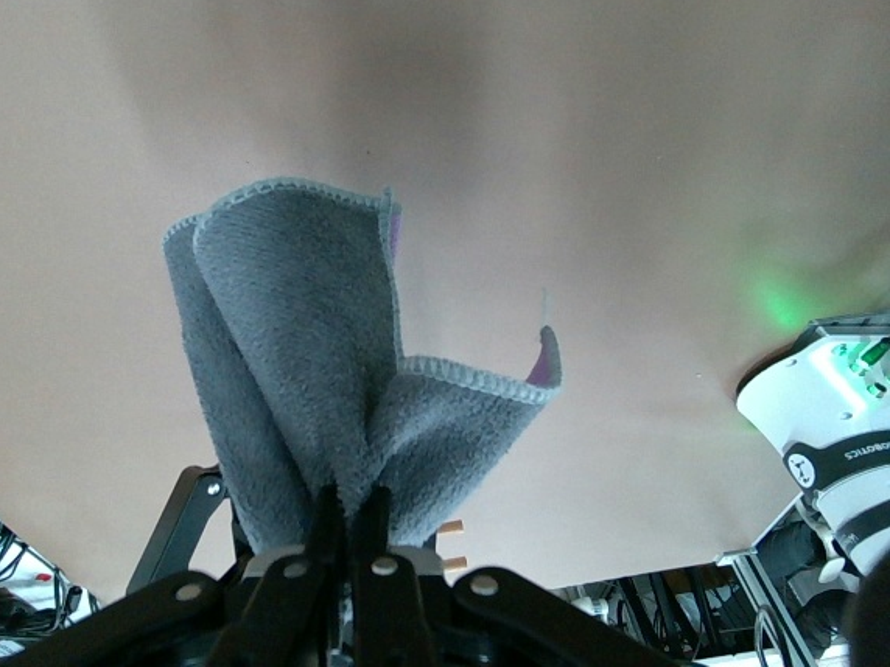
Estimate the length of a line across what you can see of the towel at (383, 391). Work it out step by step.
Physical span: about 13.5 cm
Edge pixels: (322, 186), (427, 536)
Apparent span = sqrt((427 - 322)^2 + (536 - 186)^2) = 365 px
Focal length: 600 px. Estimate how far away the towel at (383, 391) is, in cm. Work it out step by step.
Distance = focal length * physical span / apparent span = 600 * 13.5 / 365 = 22.2 cm
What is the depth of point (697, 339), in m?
0.666
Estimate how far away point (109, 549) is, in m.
0.836
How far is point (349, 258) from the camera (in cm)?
22.9
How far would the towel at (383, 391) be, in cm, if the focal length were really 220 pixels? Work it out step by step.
Distance = focal length * physical span / apparent span = 220 * 13.5 / 365 = 8.1 cm
